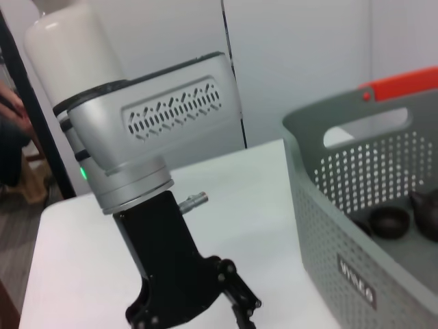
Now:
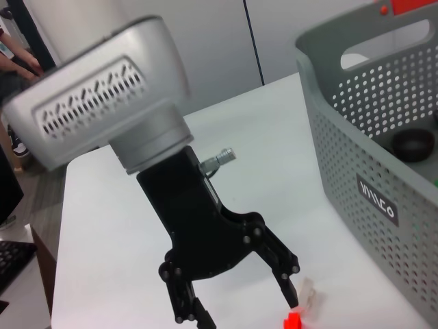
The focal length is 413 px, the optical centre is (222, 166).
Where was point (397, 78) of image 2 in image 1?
[375, 158]
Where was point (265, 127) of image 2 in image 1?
[247, 190]
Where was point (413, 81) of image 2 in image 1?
[391, 163]
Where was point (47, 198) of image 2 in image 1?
[13, 239]
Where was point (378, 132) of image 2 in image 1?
[355, 207]
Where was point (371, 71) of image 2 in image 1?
[352, 150]
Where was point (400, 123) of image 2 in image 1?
[376, 200]
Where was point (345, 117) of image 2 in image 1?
[326, 191]
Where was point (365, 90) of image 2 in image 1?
[345, 168]
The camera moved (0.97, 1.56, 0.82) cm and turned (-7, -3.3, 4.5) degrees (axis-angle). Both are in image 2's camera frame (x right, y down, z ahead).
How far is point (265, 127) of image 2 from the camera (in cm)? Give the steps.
Same point in image 1: (247, 190)
Lens distortion: small
With the camera's turn undone = (247, 190) rotated by (7, 3.3, -4.5) degrees = (271, 137)
Disparity in y = 137 - 127 = 10 px
Pixels from centre = 137 - 166 = -29 px
Depth = (focal length * move down - pixels from centre * move ahead) / disparity = (413 * 1.56 - (-29) * 0.82) / 10 = (644.28 - (-23.78)) / 10 = 668.06 / 10 = 66.8 cm
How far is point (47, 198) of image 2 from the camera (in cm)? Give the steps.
Same point in image 1: (13, 239)
Lens distortion: small
With the camera's turn undone = (13, 239) rotated by (7, 3.3, -4.5) degrees = (49, 201)
Disparity in y = 201 - 198 = 3 px, too small to triangulate
Estimated depth: about 209.1 cm
